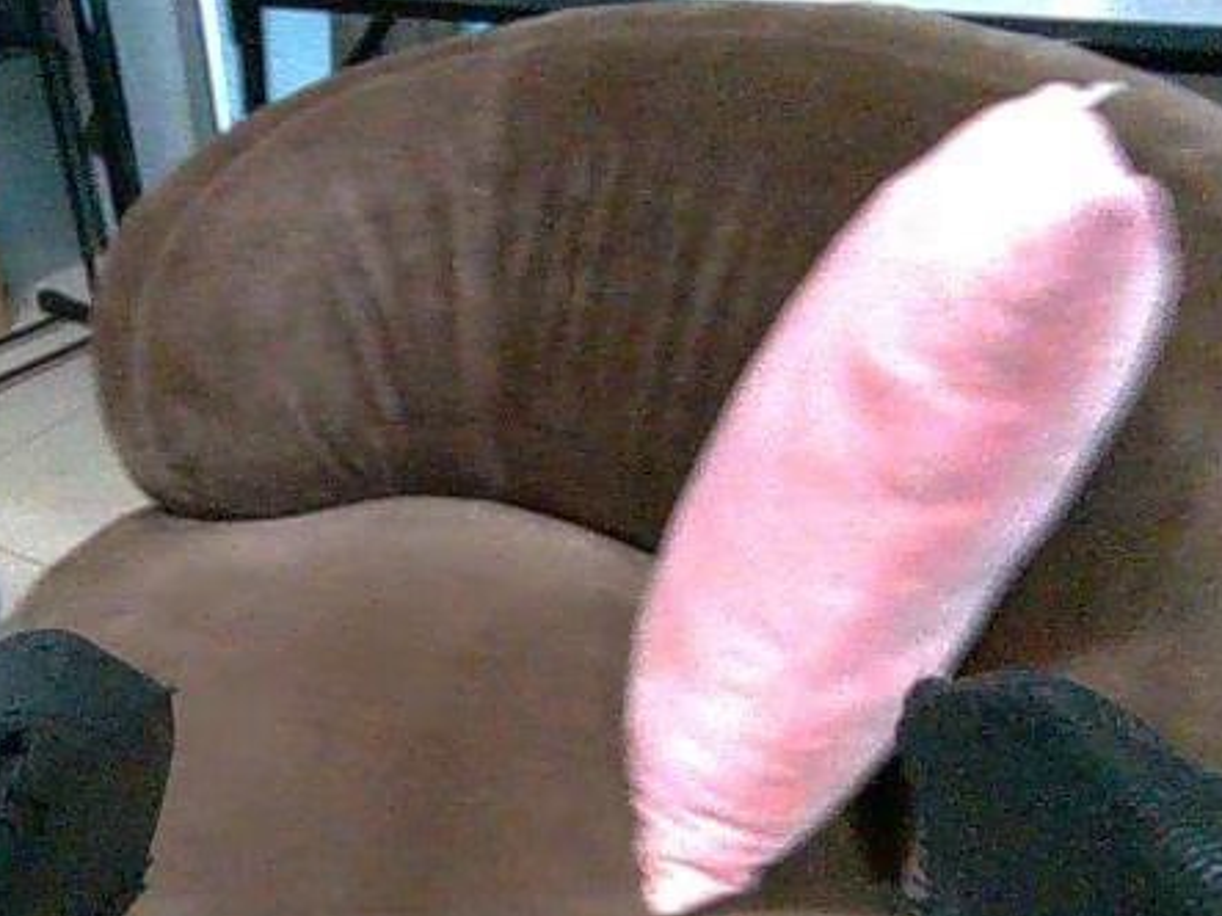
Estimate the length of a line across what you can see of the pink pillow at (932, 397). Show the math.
Real size ≈ 36.5 cm
Opposite edges: (637, 819), (1113, 139)
Size in the image = √((1113 − 637)² + (819 − 139)²) = 830 px
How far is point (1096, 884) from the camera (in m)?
0.077
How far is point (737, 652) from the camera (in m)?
0.519
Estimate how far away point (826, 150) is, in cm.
71.8
